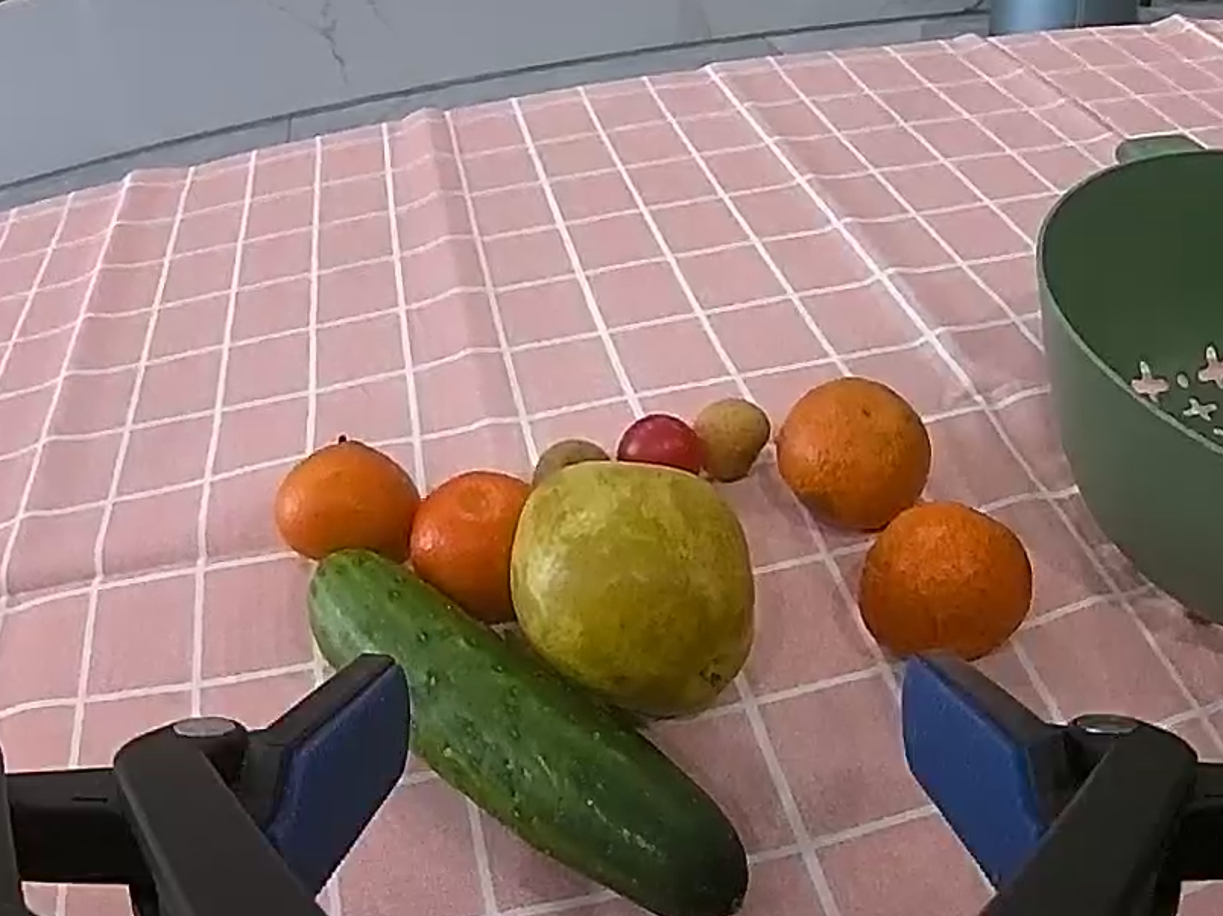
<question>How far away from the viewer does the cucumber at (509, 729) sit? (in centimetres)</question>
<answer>About 24.9 centimetres.</answer>
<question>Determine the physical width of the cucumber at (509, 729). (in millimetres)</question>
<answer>About 36 millimetres, judging by the image.</answer>
